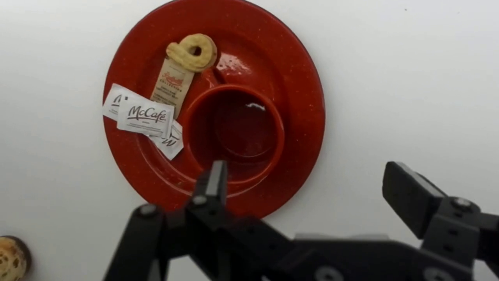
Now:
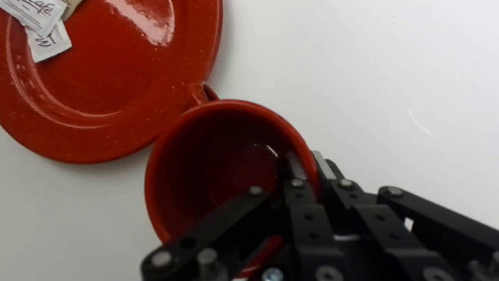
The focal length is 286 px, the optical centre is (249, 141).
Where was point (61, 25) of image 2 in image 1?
[175, 123]
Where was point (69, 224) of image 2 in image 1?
hidden
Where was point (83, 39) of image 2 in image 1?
hidden
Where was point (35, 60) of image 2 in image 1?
[169, 158]
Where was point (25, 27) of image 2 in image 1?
[149, 136]
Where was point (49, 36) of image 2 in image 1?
[171, 135]
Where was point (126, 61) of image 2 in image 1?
[242, 131]
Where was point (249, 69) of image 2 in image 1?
[348, 101]
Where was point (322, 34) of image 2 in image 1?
[401, 52]
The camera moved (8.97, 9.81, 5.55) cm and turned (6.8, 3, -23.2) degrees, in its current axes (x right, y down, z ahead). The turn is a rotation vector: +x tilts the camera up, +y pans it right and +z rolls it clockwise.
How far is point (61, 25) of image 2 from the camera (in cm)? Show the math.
Same point in image 1: (175, 123)
Lens distortion: small
With the camera's turn undone = (175, 123) rotated by (-6.8, -3, 23.2) degrees = (166, 125)
Disparity in x = 166 - 61 = 105 px
Pixels from centre = 166 - 249 = -83 px
Depth = (focal length * move right - pixels from centre * move ahead) / disparity = (286 * 8.97 - (-83) * 5.55) / 105 = (2565.42 - (-460.65)) / 105 = 3026.07 / 105 = 28.8 cm
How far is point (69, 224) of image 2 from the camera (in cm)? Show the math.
Same point in image 1: hidden, so can't triangulate
Estimated depth ~ 27.8 cm
